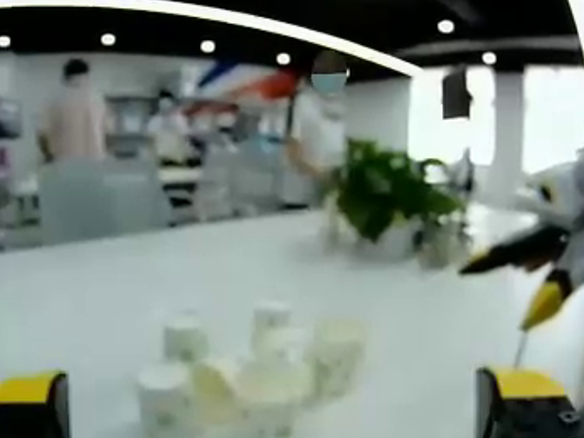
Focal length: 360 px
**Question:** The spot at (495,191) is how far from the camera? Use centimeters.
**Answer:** About 494.4cm

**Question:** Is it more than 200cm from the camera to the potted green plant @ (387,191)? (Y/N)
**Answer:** N

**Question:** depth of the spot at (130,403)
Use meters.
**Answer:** About 0.350m

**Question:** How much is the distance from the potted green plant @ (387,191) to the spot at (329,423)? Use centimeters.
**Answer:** About 58.8cm

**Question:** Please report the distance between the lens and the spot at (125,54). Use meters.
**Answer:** About 4.454m

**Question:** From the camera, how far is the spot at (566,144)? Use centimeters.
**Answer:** About 398.9cm

